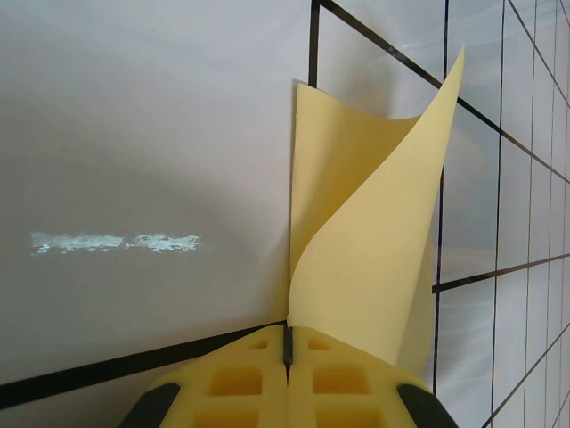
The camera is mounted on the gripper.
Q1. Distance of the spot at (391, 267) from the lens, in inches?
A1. 5.1 in

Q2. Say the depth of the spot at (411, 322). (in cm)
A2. 15.3 cm

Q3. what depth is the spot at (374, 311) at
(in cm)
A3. 12.8 cm

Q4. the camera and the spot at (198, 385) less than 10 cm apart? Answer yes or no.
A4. Yes

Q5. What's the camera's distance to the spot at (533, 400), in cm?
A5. 33.8 cm

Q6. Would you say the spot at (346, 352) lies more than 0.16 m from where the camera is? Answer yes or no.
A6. No

